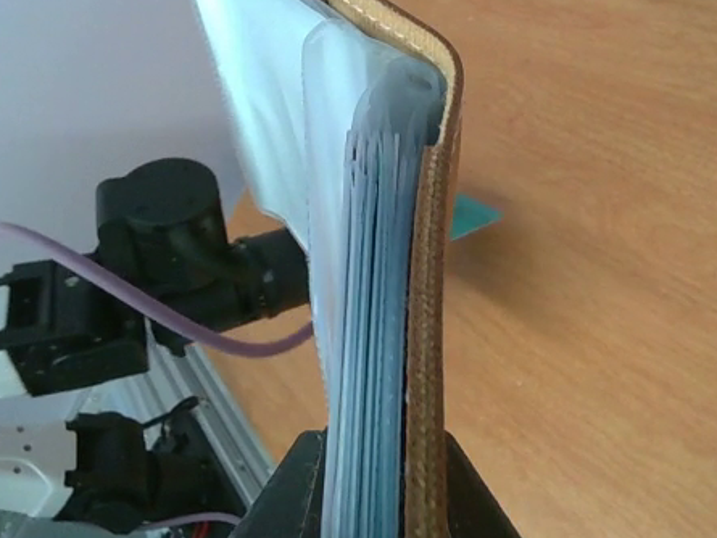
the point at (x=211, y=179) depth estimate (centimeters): 36.5
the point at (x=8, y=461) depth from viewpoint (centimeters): 48.7
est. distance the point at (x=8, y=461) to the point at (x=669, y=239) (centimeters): 50.2
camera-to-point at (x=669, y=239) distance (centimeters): 40.8
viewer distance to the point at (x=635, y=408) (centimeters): 39.0
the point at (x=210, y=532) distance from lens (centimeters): 59.1
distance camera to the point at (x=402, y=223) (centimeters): 7.5
